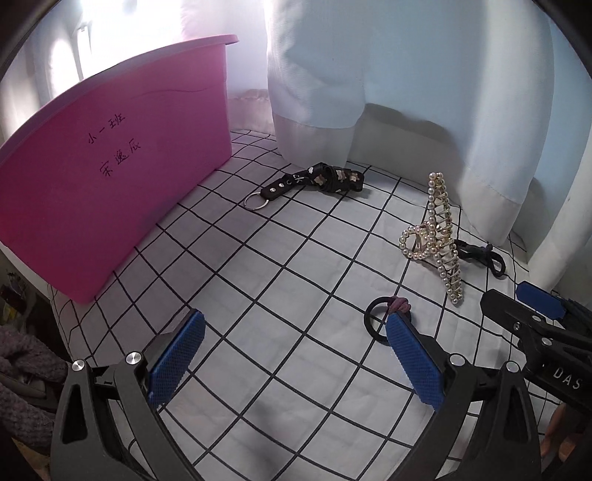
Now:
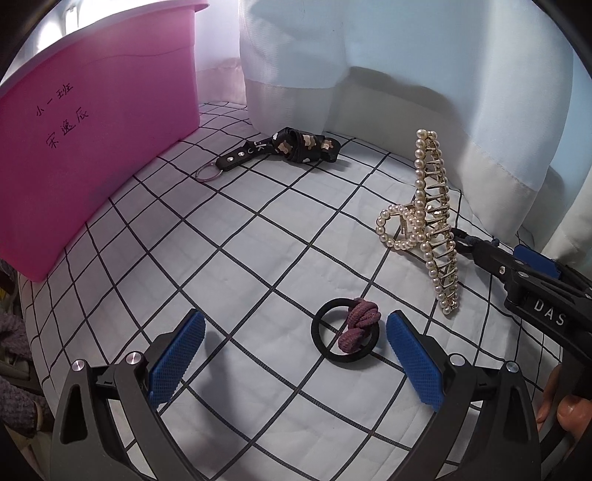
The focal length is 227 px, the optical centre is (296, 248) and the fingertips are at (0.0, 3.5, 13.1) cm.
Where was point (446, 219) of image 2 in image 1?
[450, 234]
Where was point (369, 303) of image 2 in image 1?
[401, 299]
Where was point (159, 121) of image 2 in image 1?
[200, 152]
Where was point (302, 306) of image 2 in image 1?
[355, 305]
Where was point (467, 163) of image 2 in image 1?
[464, 185]
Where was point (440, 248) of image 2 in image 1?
[447, 256]
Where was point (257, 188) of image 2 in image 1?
[303, 216]
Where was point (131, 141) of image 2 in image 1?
[177, 172]
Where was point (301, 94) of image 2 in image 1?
[330, 133]
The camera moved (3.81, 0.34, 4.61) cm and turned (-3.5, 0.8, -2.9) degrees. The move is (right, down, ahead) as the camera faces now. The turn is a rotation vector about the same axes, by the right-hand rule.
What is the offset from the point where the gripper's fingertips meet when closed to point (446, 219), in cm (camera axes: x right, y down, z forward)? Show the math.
Match in image 1: (450, 234)
Lens distortion: too large to triangulate
Depth by eye ≈ 12.4 cm
Right of the camera ≈ 9.8 cm
Down from the camera ≈ -1.9 cm
From the fingertips = (right, down, depth) - fingertips = (9.8, -1.9, 12.4) - (0.0, 3.5, 13.1) = (9.8, -5.4, -0.7) cm
Is that point where the fingertips would close? no
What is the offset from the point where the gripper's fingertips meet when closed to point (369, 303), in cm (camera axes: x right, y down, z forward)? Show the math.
Match in image 1: (401, 299)
Lens distortion: too large to triangulate
Depth by eye ≈ 11.3 cm
Right of the camera ≈ 3.8 cm
Down from the camera ≈ 2.9 cm
From the fingertips = (right, down, depth) - fingertips = (3.8, 2.9, 11.3) - (0.0, 3.5, 13.1) = (3.8, -0.6, -1.8) cm
Is that point where the fingertips would close? maybe
